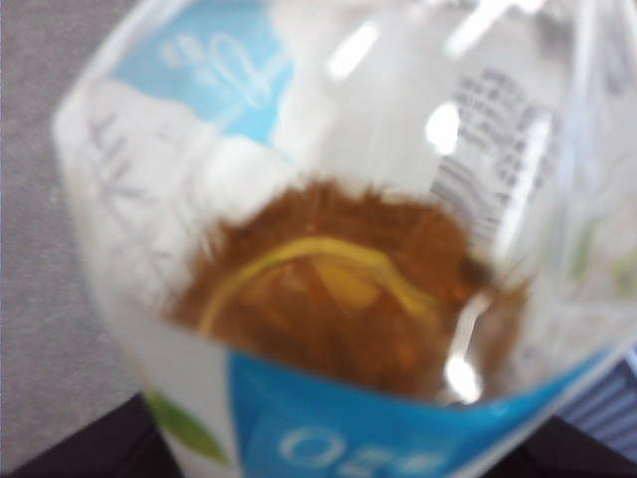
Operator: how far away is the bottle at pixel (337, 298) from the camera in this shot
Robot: 19.5 centimeters
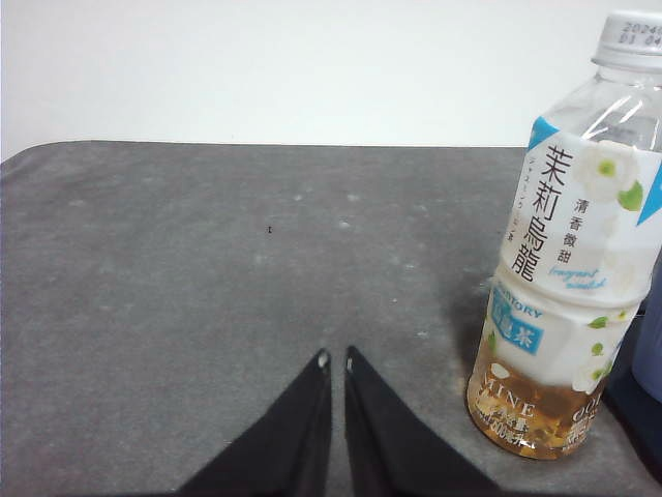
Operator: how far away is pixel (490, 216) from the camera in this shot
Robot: 51.4 centimeters
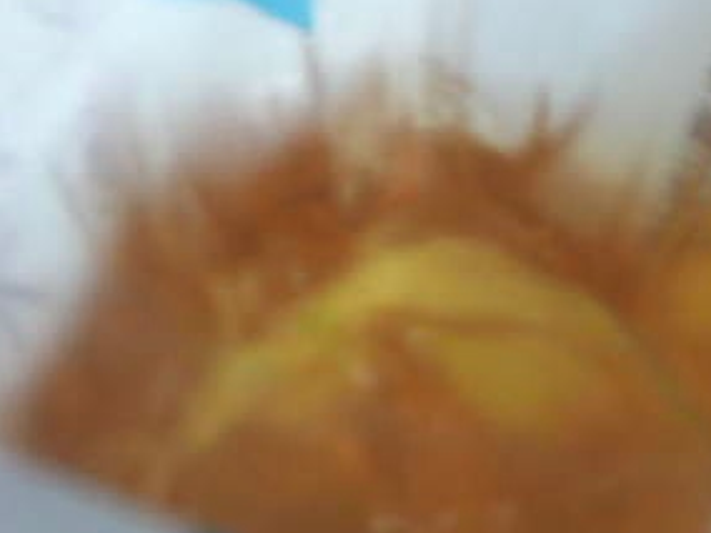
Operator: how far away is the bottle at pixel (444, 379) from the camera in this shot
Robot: 18.9 centimeters
